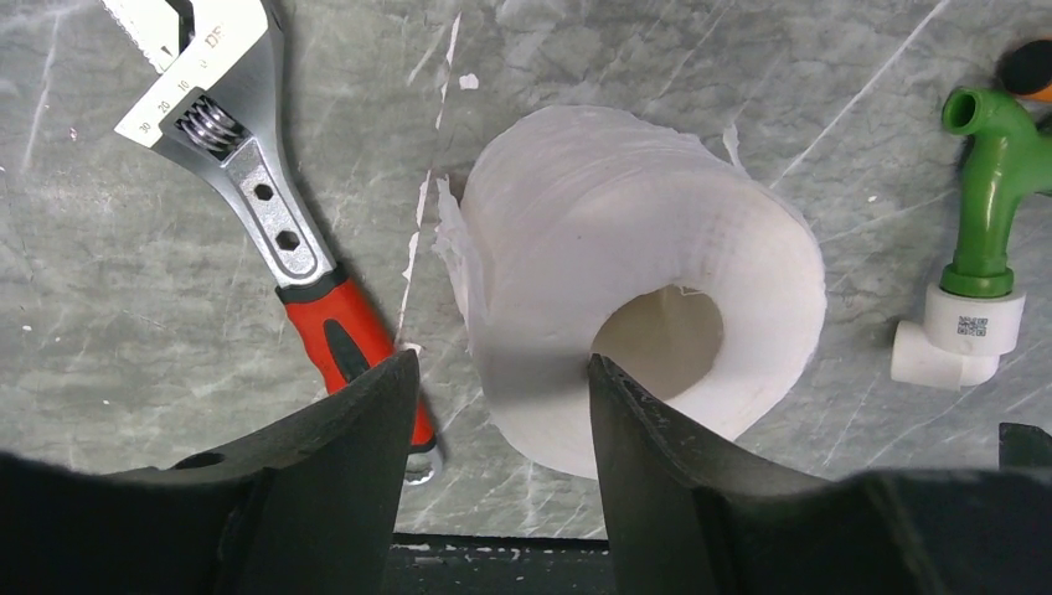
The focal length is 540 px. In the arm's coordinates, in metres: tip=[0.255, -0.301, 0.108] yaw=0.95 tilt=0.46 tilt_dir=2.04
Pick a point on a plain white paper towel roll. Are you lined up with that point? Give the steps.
Plain white paper towel roll: pixel (604, 217)
Spot straight below the gripper: (502, 363)
Offset right in the image ≈ 0.024 m
Offset up in the image ≈ 0.043 m
Image right, in the arm's axes = (cos(yaw), sin(yaw)) = (cos(0.95), sin(0.95)) = (0.582, 0.813)
Image up, in the arm's axes = (-sin(yaw), cos(yaw)) = (-0.813, 0.582)
Move = offset right · image right + offset up · image up = 0.024 · (0.582, 0.813) + 0.043 · (-0.813, 0.582) = (-0.021, 0.045) m
Goal = tip + move = (0.255, -0.301) + (-0.021, 0.045) = (0.234, -0.256) m
Distance to move = √((-0.021)² + 0.045²) = 0.050 m
Lined up (within 0.02 m)? 0.050 ≥ 0.02, so no
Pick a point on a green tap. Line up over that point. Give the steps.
Green tap: pixel (1006, 174)
Spot straight below the gripper: (502, 363)
Offset right in the image ≈ 0.240 m
Offset up in the image ≈ 0.027 m
Image right, in the arm's axes = (cos(yaw), sin(yaw)) = (cos(0.95), sin(0.95)) = (0.582, 0.813)
Image up, in the arm's axes = (-sin(yaw), cos(yaw)) = (-0.813, 0.582)
Move = offset right · image right + offset up · image up = 0.240 · (0.582, 0.813) + 0.027 · (-0.813, 0.582) = (0.118, 0.211) m
Goal = tip + move = (0.255, -0.301) + (0.118, 0.211) = (0.373, -0.090) m
Distance to move = √(0.118² + 0.211²) = 0.242 m
Lined up already (within 0.02 m)? 0.242 ≥ 0.02, so no
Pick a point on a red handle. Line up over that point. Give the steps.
Red handle: pixel (349, 343)
Spot straight below the gripper: (502, 363)
Offset right in the image ≈ -0.052 m
Offset up in the image ≈ -0.041 m, after correcting for the viewing angle (in raw pixels, the point is above the landing spot)
Image right, in the arm's axes = (cos(yaw), sin(yaw)) = (cos(0.95), sin(0.95)) = (0.582, 0.813)
Image up, in the arm's axes = (-sin(yaw), cos(yaw)) = (-0.813, 0.582)
Move = offset right · image right + offset up · image up = -0.052 · (0.582, 0.813) + (-0.041) · (-0.813, 0.582) = (0.003, -0.066) m
Goal = tip + move = (0.255, -0.301) + (0.003, -0.066) = (0.258, -0.367) m
Distance to move = √(0.003² + (-0.066)²) = 0.066 m
Lined up already (within 0.02 m)? 0.066 ≥ 0.02, so no
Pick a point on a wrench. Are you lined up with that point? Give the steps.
Wrench: pixel (202, 118)
Spot straight below the gripper: (502, 363)
Offset right in the image ≈ -0.088 m
Offset up in the image ≈ 0.055 m
Image right, in the arm's axes = (cos(yaw), sin(yaw)) = (cos(0.95), sin(0.95)) = (0.582, 0.813)
Image up, in the arm's axes = (-sin(yaw), cos(yaw)) = (-0.813, 0.582)
Move = offset right · image right + offset up · image up = -0.088 · (0.582, 0.813) + 0.055 · (-0.813, 0.582) = (-0.096, -0.040) m
Goal = tip + move = (0.255, -0.301) + (-0.096, -0.040) = (0.159, -0.341) m
Distance to move = √((-0.096)² + (-0.040)²) = 0.104 m
Lined up (within 0.02 m)? 0.104 ≥ 0.02, so no
